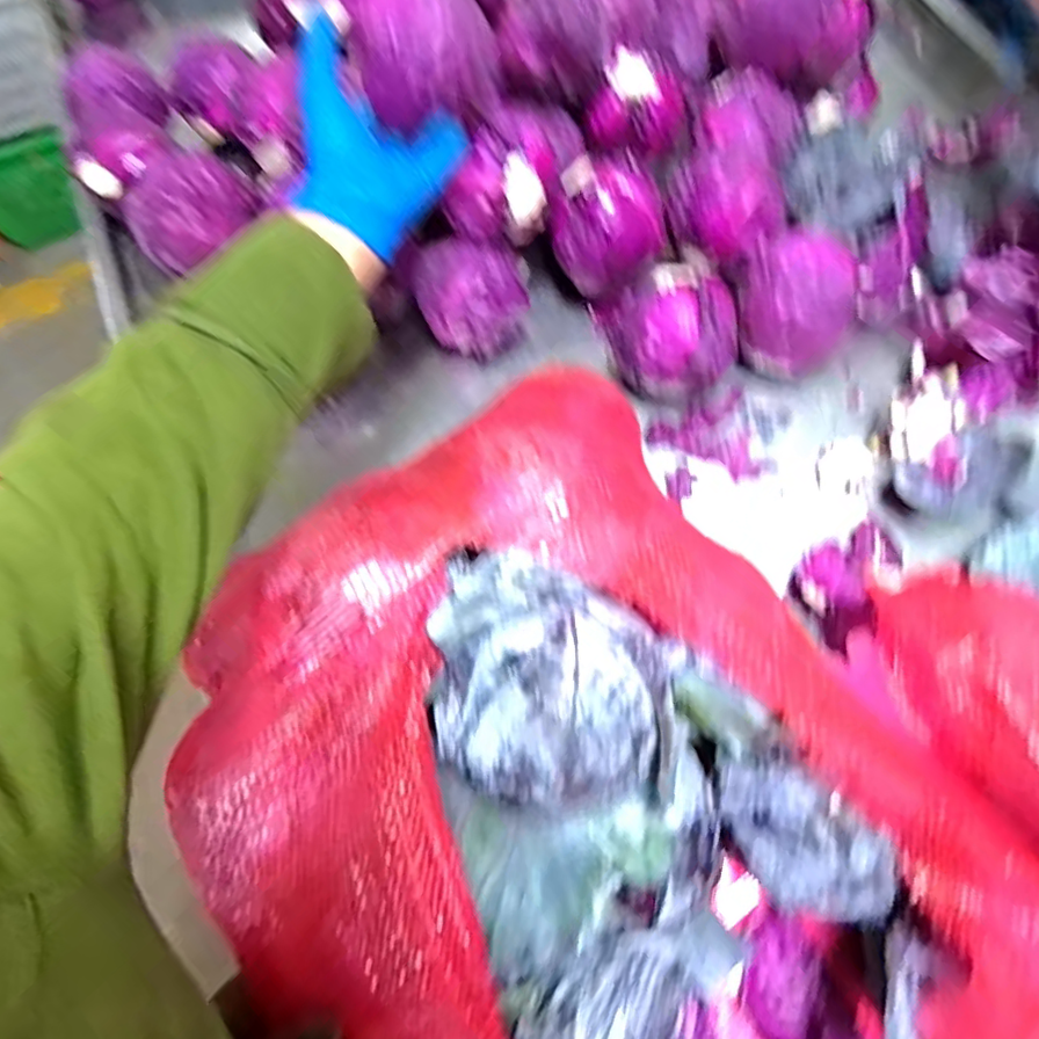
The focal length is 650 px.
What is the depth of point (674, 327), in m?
0.616
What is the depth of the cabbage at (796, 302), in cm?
67.1
